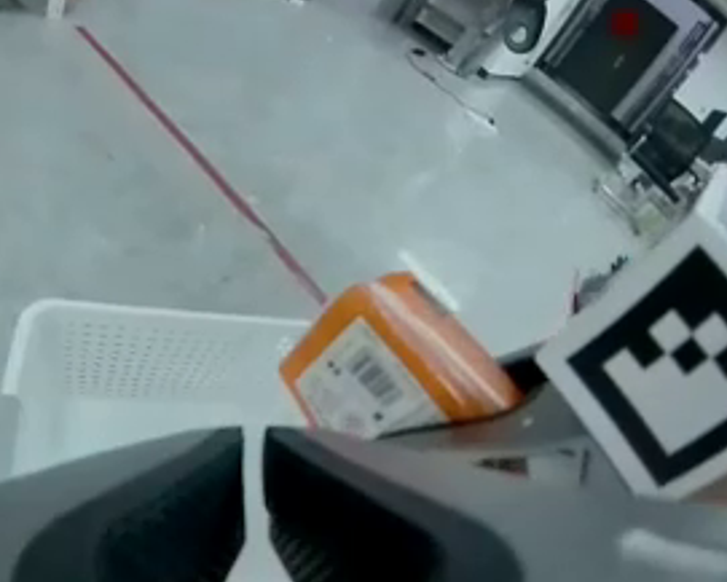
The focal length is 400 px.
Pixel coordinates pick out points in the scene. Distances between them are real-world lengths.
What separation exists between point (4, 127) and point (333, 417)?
0.823 meters

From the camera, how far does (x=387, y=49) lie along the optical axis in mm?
2442

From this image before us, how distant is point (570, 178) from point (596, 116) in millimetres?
4045

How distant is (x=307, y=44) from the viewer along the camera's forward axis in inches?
67.01

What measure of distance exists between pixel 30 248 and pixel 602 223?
2.844m

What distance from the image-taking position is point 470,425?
0.652 ft

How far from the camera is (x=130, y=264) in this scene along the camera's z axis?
0.571m

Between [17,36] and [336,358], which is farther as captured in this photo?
[17,36]

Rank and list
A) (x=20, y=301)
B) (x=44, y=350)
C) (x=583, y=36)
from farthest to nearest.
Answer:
(x=583, y=36) > (x=20, y=301) > (x=44, y=350)

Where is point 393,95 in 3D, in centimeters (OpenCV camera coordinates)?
(17.1, -91.1, 180.6)

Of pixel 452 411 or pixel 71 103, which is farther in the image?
pixel 71 103

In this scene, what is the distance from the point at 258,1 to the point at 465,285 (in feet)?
6.248

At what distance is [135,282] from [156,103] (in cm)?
55.8

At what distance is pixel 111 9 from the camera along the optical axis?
1.007 metres

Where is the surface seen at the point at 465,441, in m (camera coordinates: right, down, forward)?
(0.047, 0.067, 0.186)

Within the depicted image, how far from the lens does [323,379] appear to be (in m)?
0.241

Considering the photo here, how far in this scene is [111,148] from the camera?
2.222 feet

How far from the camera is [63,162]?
23.11 inches

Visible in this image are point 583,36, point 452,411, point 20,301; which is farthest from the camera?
point 583,36

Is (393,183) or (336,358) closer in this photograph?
(336,358)

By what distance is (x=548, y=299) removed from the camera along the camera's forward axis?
134.3 cm

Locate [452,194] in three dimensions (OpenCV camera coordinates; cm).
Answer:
(31.5, -32.8, 141.5)

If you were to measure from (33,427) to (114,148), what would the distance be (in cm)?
62.6
